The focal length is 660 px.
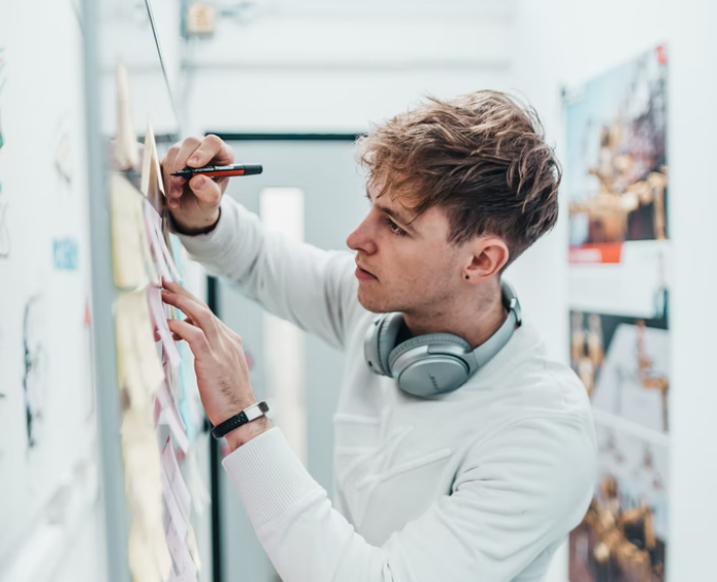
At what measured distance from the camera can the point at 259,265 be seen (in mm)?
1101

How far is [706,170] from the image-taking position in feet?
5.39

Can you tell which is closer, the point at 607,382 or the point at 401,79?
the point at 607,382

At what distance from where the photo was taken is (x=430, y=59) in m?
2.77

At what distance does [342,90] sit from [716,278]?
1.70 meters

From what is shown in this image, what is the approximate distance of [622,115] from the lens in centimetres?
203

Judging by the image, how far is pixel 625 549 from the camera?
2.04 m

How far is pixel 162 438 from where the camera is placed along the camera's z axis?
551 mm

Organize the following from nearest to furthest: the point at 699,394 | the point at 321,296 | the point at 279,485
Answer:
the point at 279,485
the point at 321,296
the point at 699,394

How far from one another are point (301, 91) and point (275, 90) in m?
0.11

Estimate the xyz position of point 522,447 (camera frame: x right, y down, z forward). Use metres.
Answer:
(0.21, 0.20, 0.86)

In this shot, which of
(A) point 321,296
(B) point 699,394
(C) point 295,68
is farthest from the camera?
(C) point 295,68

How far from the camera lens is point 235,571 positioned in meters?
2.75

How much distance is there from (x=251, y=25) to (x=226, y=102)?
0.32 m

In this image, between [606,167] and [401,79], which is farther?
[401,79]

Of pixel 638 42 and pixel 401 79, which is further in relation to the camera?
pixel 401 79

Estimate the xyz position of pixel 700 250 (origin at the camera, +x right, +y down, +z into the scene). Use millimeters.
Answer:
(869, -102, 1668)

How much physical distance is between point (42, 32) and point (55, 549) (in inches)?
23.4

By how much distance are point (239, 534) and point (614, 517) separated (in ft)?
4.98

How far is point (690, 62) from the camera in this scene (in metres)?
1.70

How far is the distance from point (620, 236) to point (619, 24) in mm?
673

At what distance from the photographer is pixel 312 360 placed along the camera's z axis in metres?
2.80

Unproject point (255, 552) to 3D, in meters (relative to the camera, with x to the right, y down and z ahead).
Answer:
(-0.43, 1.10, 2.76)
